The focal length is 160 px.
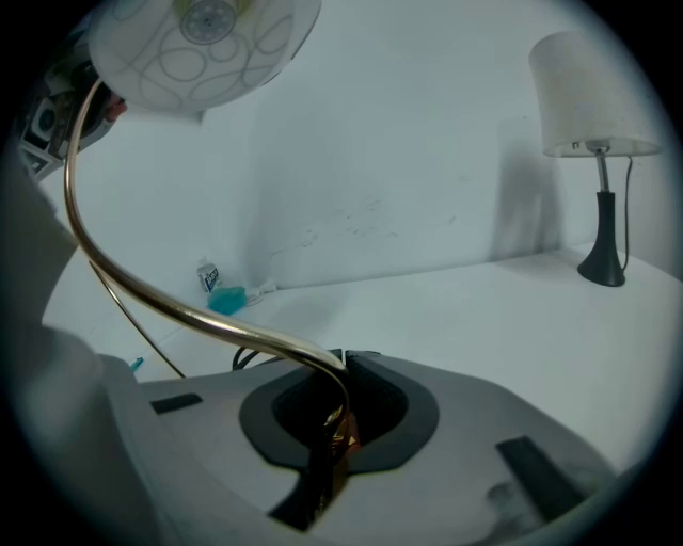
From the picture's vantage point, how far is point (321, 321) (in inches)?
10.19

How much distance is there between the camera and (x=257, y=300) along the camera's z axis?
0.452 m

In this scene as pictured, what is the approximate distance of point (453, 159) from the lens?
0.247m

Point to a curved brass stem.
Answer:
(161, 293)

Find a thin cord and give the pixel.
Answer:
[136,324]

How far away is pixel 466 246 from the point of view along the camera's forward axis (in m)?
0.294

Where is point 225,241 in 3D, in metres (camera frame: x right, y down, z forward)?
(-0.437, -0.108, 0.515)

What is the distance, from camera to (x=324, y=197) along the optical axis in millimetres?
361

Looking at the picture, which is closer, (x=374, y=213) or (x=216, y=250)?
(x=374, y=213)

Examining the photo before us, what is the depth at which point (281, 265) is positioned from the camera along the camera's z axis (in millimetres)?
471

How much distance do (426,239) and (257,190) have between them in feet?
1.549

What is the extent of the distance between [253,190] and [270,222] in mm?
118

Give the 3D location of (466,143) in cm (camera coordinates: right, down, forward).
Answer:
(24.8, -25.6, 22.3)

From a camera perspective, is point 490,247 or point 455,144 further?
point 490,247

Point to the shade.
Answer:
(204, 44)

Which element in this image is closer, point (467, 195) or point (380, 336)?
point (380, 336)

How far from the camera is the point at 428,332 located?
168 millimetres

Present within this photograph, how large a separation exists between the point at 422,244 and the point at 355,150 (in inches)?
9.90

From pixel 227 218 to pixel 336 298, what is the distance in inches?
19.29

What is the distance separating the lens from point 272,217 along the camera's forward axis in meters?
0.426
